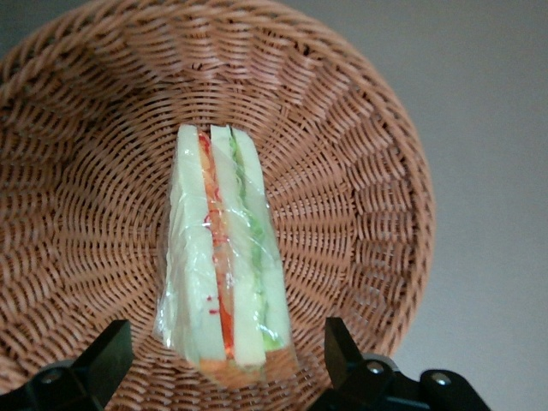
What's the distance from my viewpoint to the surface at (100, 310)? 23.0 cm.
depth of the surface at (324, 377) 24.6 cm.
From the surface at (226, 210), how far is the surface at (100, 310)? 12.3 cm.
how about the surface at (226, 210), is it farther than 28 cm from the camera
Reply YES or NO. NO.
Does the surface at (279, 32) appear deeper in the image than the surface at (288, 155)? Reply YES or NO. NO.
depth of the surface at (375, 102) 21.1 cm.
